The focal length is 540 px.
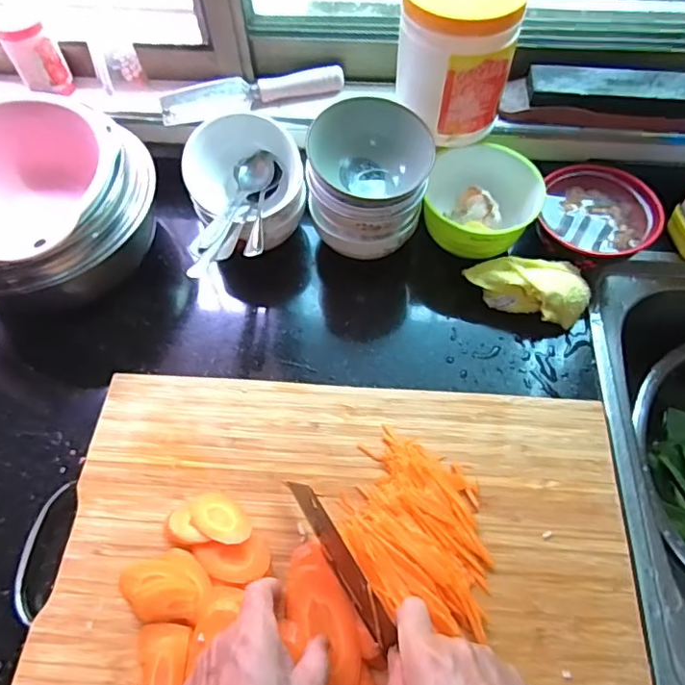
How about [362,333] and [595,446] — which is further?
[362,333]

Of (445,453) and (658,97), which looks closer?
(445,453)

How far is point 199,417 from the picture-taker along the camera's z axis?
1.571 feet

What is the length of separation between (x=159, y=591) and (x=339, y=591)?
0.130 meters

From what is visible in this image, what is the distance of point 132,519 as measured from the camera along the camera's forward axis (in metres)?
0.438

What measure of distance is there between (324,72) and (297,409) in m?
0.361

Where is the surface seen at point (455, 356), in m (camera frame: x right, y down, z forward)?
(0.110, 0.013, 0.524)

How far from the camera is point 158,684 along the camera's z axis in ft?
1.246

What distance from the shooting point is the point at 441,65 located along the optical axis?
471 mm

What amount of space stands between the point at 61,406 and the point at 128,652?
0.749 feet

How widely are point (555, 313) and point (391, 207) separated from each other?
0.625ft

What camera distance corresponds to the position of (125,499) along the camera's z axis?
0.447 meters

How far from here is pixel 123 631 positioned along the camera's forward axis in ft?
1.309

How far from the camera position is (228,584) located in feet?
1.332

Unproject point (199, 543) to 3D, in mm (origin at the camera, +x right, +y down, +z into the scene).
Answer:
(-109, 153, 420)

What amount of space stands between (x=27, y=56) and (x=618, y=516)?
27.30 inches

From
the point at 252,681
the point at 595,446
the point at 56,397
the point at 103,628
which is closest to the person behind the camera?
the point at 252,681

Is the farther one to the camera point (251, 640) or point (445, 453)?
point (445, 453)

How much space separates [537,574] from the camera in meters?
0.411

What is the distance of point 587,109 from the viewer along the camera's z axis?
536 mm

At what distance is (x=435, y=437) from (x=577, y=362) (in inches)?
6.86

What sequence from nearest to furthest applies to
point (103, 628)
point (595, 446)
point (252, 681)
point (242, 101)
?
1. point (252, 681)
2. point (103, 628)
3. point (595, 446)
4. point (242, 101)

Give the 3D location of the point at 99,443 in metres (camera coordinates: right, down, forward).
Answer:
(-0.208, 0.086, 0.469)
